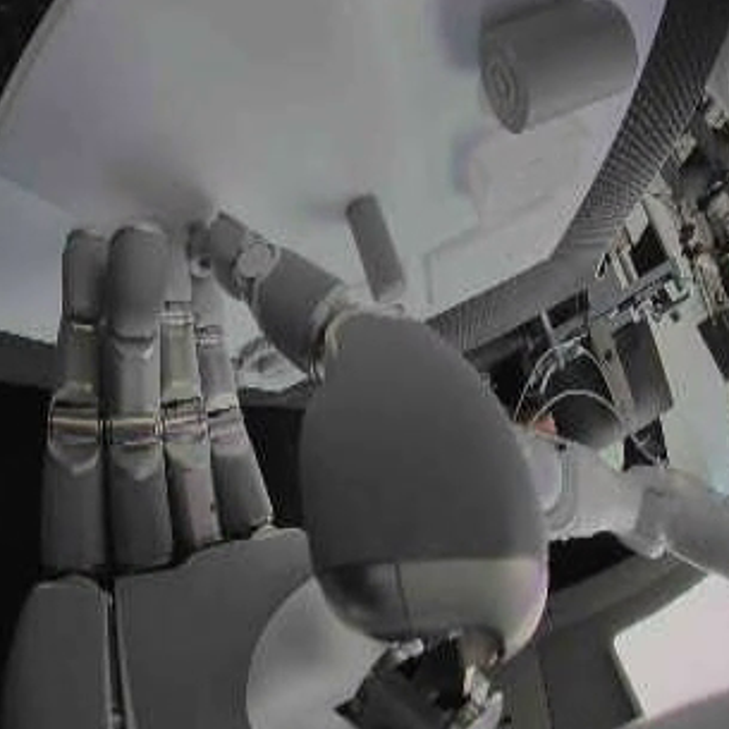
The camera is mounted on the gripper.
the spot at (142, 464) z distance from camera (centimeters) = 7.4
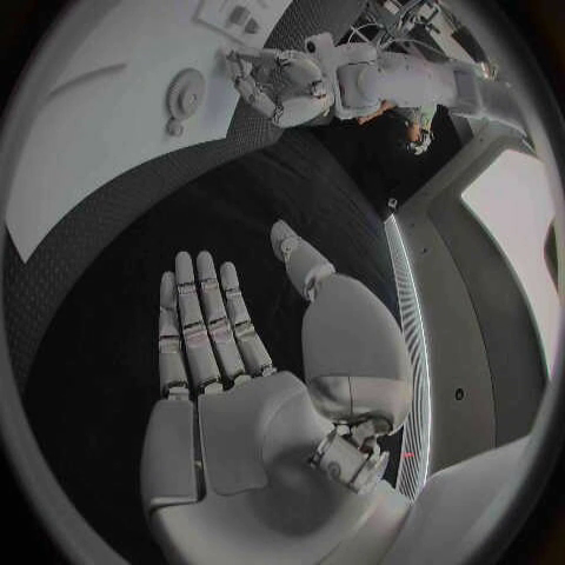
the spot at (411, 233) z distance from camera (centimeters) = 187.5
